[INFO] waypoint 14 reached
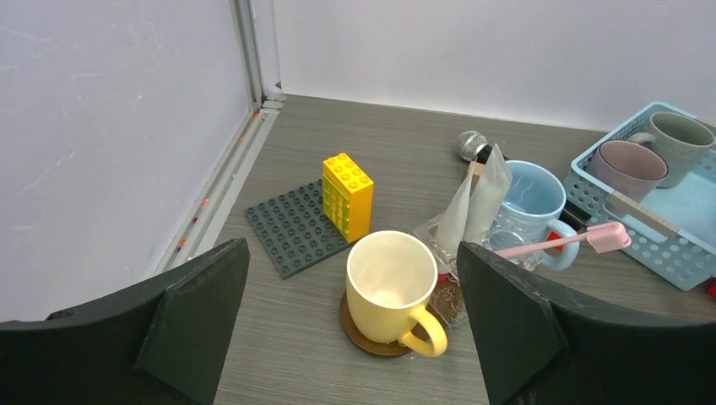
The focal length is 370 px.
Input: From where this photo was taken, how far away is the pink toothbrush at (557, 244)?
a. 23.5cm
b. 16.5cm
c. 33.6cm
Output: c
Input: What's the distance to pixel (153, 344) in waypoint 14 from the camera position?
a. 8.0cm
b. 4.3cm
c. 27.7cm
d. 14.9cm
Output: a
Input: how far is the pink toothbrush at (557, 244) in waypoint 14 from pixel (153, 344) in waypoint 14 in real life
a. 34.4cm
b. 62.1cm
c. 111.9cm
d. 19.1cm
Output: a
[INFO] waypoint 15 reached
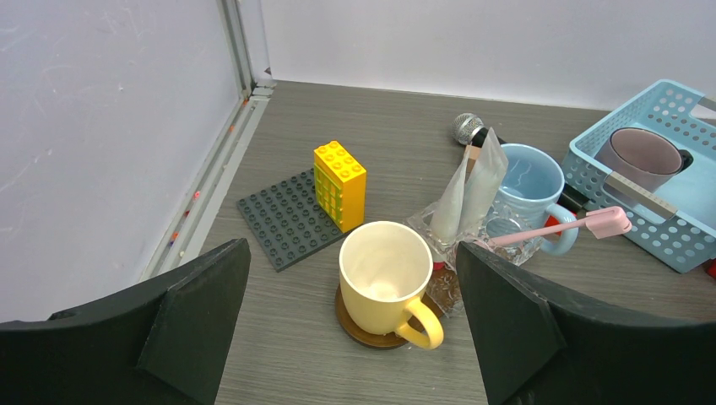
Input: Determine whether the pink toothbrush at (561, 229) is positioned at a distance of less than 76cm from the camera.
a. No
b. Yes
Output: b
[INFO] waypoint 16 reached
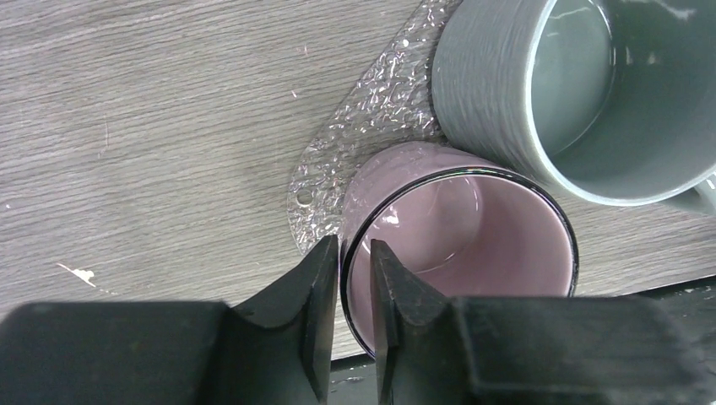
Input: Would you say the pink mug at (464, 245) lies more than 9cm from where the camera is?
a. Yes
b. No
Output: a
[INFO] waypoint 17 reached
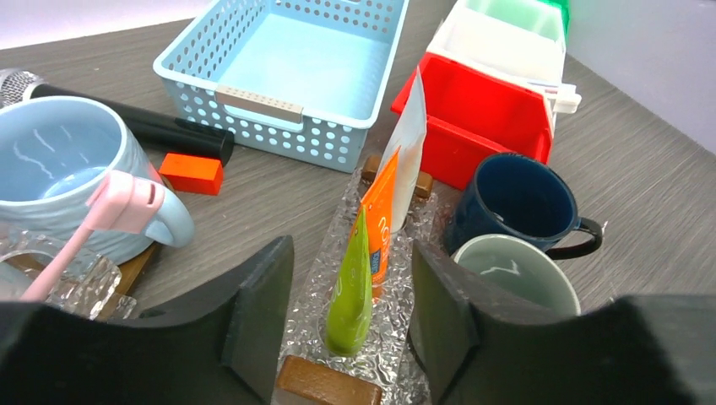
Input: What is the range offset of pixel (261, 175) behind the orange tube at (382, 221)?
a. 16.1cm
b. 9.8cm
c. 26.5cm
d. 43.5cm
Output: a
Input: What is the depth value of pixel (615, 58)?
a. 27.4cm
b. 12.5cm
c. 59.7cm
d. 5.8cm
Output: c
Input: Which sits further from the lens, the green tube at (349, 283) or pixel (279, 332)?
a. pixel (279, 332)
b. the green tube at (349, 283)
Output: b
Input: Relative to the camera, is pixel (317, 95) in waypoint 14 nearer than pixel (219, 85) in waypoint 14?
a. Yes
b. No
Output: b
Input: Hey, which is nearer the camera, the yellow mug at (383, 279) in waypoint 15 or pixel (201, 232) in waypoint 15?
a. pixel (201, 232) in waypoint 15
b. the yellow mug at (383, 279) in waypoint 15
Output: b
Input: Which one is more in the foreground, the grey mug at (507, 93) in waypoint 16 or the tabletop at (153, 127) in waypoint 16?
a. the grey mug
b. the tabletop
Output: a
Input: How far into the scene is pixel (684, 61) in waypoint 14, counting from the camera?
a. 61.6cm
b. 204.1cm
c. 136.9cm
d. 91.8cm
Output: a
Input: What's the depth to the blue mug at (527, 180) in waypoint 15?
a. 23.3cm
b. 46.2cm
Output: b
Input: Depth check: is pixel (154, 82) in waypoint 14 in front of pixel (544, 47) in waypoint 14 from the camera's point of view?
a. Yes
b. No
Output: a
